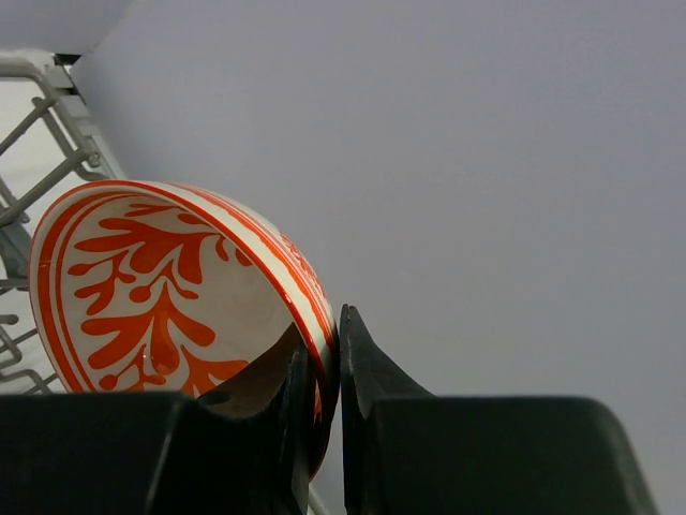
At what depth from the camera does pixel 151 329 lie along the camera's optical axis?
0.549ft

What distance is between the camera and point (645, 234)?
294mm

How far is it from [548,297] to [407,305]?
4.49 inches

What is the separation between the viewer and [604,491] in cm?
2.9

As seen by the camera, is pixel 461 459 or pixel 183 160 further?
pixel 183 160

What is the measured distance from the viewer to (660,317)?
1.018 feet

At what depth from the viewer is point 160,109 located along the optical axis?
0.380 metres

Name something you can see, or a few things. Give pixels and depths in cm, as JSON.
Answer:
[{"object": "red-orange patterned bowl", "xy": [161, 290], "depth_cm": 16.6}]

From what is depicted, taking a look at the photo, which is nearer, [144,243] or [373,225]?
[144,243]

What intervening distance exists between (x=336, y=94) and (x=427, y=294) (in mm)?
180

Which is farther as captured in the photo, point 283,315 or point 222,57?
point 222,57

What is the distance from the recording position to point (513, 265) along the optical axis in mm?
334

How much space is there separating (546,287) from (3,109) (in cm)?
44.6

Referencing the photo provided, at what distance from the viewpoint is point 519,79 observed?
284mm

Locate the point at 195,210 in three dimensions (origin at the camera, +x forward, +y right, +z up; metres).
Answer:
(0.110, -0.039, 0.013)

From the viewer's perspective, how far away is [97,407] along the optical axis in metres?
0.033

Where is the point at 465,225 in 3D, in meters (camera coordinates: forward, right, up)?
(0.334, 0.095, 0.027)

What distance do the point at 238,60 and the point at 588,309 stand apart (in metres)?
0.341
